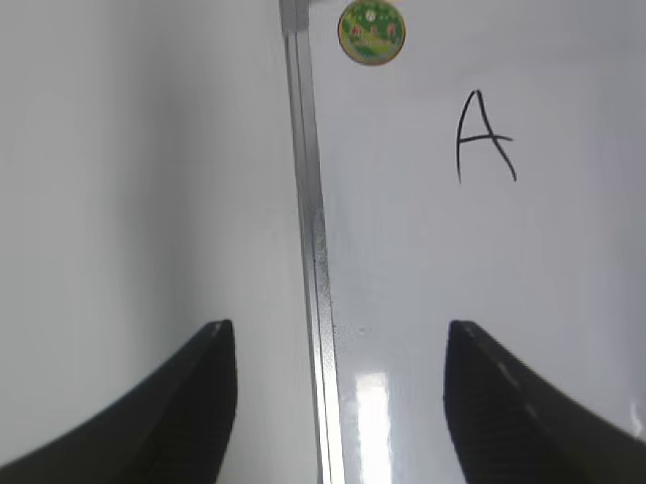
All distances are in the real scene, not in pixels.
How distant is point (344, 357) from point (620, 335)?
223 millimetres

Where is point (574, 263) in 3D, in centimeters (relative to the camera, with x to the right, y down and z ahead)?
(20.3, 3.1, 40.5)

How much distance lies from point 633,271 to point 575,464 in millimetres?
408

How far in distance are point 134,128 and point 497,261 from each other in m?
0.305

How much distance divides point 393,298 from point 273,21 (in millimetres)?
243

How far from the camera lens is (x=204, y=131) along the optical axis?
39.3 cm

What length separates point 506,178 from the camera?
0.406 m

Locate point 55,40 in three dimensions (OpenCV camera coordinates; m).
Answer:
(-0.208, -0.144, 0.389)

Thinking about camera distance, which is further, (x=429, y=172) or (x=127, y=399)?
(x=429, y=172)

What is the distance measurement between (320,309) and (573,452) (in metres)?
0.323

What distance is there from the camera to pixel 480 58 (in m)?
0.412

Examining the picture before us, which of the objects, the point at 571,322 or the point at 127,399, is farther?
the point at 571,322

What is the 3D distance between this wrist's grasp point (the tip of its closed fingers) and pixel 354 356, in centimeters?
27.5

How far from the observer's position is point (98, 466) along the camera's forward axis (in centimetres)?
6.4

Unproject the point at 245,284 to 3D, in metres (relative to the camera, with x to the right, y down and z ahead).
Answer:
(-0.060, 0.046, 0.386)

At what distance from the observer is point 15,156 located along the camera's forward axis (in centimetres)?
38.0

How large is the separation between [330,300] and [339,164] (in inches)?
4.27

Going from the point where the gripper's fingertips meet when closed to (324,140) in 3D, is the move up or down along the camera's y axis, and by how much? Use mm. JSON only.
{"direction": "up", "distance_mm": 100}

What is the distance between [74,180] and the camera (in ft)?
1.255

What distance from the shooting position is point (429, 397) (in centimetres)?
38.7

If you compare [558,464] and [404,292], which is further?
[404,292]

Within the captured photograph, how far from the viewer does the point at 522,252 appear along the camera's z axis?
40.2 cm

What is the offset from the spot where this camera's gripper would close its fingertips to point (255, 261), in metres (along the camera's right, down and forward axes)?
(-0.055, -0.003, 0.267)

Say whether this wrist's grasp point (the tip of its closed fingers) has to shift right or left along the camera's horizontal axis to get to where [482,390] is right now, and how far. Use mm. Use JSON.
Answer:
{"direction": "right", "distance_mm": 28}

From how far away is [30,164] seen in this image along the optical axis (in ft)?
1.249
